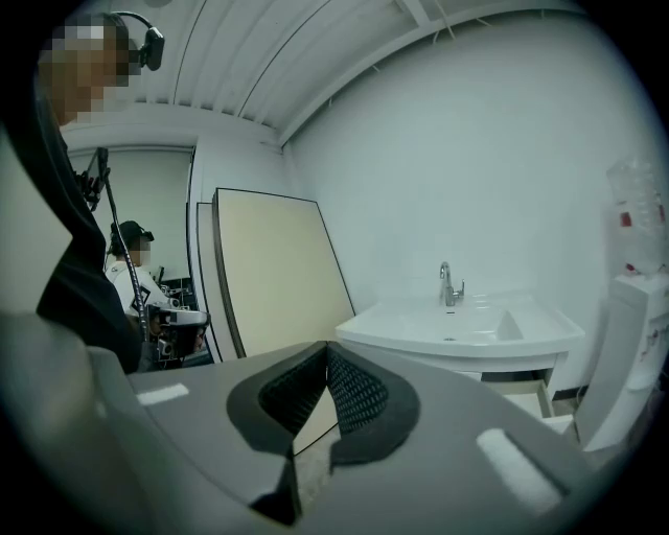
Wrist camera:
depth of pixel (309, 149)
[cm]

Approximately 150.0 cm

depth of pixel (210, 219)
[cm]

Approximately 106.8 cm

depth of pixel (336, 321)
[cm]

Approximately 116.6 cm

